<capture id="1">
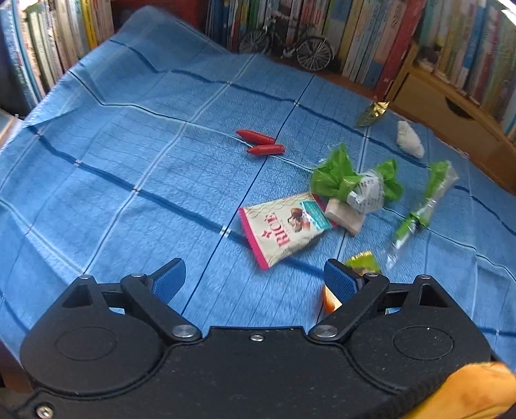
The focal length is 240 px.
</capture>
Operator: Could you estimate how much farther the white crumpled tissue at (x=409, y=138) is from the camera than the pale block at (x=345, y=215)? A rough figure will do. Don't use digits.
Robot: six centimetres
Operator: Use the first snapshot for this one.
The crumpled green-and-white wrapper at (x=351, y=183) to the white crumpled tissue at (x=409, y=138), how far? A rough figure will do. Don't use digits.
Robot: seventeen centimetres
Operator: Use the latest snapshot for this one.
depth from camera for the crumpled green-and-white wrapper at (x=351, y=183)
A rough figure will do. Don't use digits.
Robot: twenty-one centimetres
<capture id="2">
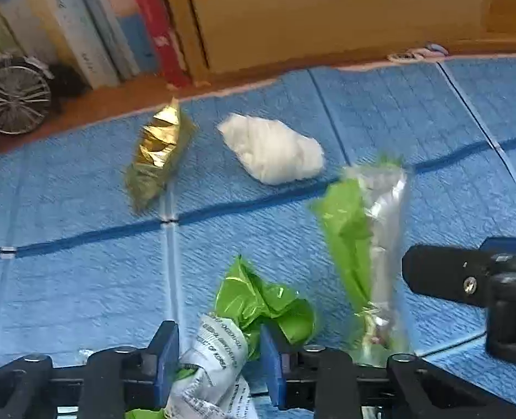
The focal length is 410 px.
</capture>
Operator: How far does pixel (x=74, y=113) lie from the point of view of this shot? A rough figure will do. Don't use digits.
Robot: thirty-two centimetres
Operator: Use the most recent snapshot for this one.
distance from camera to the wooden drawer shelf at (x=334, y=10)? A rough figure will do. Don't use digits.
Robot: twenty-seven centimetres
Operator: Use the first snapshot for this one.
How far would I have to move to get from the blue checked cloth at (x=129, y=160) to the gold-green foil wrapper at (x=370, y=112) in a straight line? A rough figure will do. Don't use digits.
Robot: thirty-two centimetres
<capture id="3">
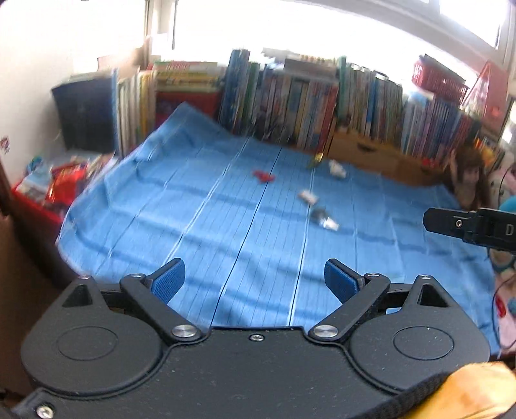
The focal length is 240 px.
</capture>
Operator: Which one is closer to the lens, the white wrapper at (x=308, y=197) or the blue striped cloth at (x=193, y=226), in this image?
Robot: the blue striped cloth
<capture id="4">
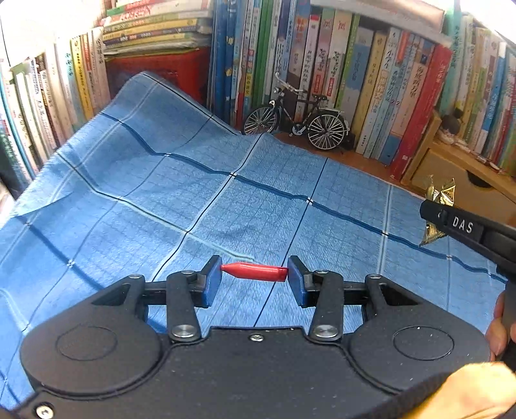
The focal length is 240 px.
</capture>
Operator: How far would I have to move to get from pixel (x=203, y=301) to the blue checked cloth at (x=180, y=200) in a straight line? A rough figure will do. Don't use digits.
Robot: twenty-one centimetres
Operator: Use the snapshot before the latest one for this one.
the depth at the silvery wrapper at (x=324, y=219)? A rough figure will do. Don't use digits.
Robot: fifty-one centimetres
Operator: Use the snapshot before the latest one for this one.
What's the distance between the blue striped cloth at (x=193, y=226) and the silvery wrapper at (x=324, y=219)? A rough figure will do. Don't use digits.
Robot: twenty-seven centimetres
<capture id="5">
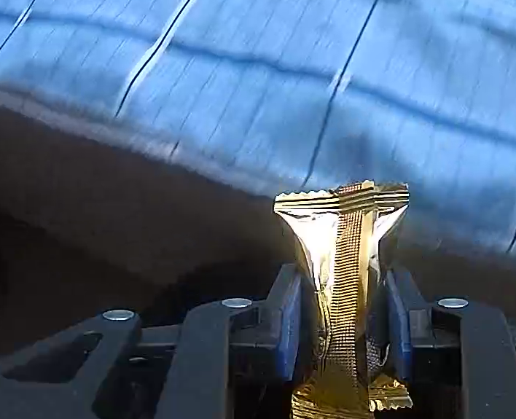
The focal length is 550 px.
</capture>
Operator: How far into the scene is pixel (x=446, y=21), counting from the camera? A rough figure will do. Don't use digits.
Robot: thirty centimetres
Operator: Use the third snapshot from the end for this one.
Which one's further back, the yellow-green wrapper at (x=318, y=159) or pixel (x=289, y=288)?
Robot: the yellow-green wrapper at (x=318, y=159)
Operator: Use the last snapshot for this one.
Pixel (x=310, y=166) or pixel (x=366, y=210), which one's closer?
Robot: pixel (x=366, y=210)
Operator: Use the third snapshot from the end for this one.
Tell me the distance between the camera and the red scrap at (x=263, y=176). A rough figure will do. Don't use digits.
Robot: sixty centimetres
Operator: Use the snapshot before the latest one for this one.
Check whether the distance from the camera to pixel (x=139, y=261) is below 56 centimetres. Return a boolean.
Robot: true
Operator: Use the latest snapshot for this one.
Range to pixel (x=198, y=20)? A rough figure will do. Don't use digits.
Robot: thirty-one centimetres
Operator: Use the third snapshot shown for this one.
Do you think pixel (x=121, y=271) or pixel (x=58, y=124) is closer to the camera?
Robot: pixel (x=121, y=271)
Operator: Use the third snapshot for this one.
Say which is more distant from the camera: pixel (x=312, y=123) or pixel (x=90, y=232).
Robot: pixel (x=312, y=123)
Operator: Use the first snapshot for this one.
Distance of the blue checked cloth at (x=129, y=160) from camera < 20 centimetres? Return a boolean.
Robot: false
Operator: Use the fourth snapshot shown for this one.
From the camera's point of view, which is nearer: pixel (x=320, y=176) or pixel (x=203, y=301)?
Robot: pixel (x=203, y=301)
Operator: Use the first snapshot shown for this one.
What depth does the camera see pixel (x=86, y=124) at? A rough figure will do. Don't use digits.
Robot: twenty-seven centimetres
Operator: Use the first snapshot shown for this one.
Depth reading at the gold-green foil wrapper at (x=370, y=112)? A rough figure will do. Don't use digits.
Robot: twenty-nine centimetres
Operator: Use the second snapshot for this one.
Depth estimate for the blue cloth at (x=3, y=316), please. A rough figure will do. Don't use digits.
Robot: twenty centimetres
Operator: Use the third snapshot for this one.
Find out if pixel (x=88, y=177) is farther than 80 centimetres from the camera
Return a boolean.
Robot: false
